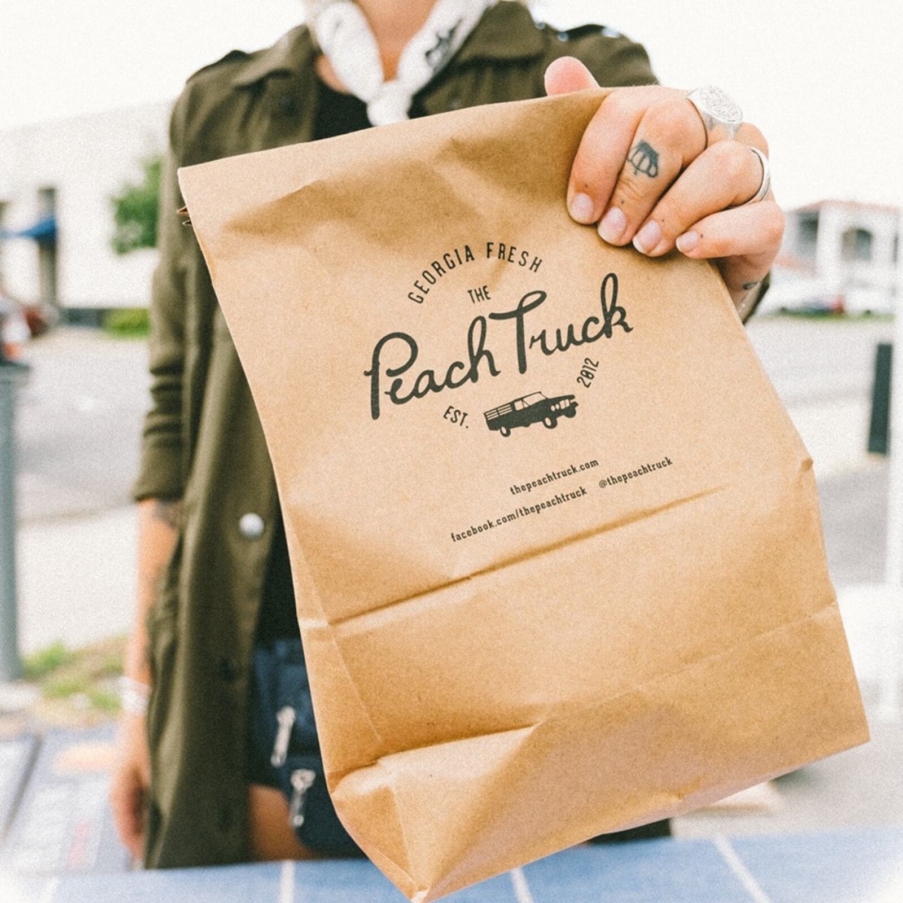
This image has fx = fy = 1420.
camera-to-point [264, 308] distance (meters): 0.9
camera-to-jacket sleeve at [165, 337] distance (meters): 1.3
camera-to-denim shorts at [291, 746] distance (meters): 1.2
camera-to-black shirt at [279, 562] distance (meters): 1.2
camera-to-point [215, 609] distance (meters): 1.2
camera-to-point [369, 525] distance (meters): 0.9
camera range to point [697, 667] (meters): 0.9
